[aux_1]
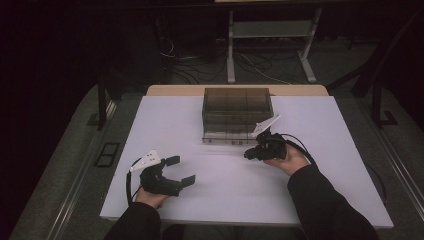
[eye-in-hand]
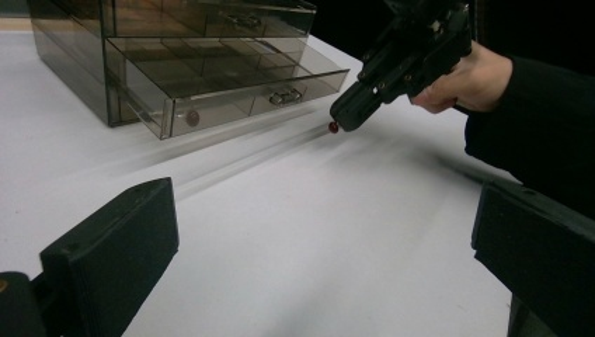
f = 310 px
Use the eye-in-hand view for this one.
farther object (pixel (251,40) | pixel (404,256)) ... pixel (251,40)
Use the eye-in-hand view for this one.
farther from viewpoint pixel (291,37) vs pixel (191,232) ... pixel (291,37)
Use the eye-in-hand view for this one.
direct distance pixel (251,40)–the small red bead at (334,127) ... 11.9 cm
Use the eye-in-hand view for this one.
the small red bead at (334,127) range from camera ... 30.7 cm
